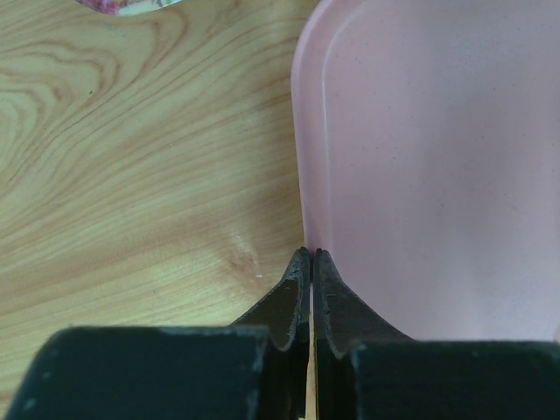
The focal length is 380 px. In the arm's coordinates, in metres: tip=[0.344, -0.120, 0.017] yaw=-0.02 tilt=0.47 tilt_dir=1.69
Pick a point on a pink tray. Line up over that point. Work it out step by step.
Pink tray: pixel (488, 109)
Spot straight below the gripper: (314, 246)
Error right in the image: about 0.059 m
Error up in the image: about 0.058 m
Image right, in the arm's axes = (cos(yaw), sin(yaw)) = (cos(-0.02), sin(-0.02)) = (1.000, -0.020)
Image up, in the arm's axes = (-sin(yaw), cos(yaw)) = (0.020, 1.000)
Move = error right * image right + error up * image up = 0.059 * (1.000, -0.020) + 0.058 * (0.020, 1.000) = (0.060, 0.057) m
New position = tip + move = (0.344, -0.120) + (0.060, 0.057) = (0.404, -0.063) m
Length of the move = sqrt(0.060^2 + 0.057^2) = 0.083 m
Lined up to begin with (within 0.02 m)? 0.083 >= 0.02, so no
